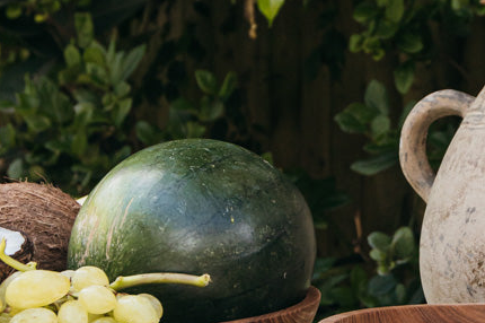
From where this photo was taken, how far away is the wooden footed bowl with fruit at (x=87, y=302)? No need to be exact.
=> 96 cm.
Give me the depth of the green watermelon at (x=201, y=229). No need to be exact.
=> 102 cm.
In this picture, how far from the camera is the bunch of green grapes at (x=19, y=308)? No need to be exact.
=> 95 cm.
Tell me the distance between the camera and the spot at pixel (x=160, y=212). No need to be exact.
=> 103 cm.
depth of the spot at pixel (x=473, y=261)
No need to be exact.
=> 114 cm.
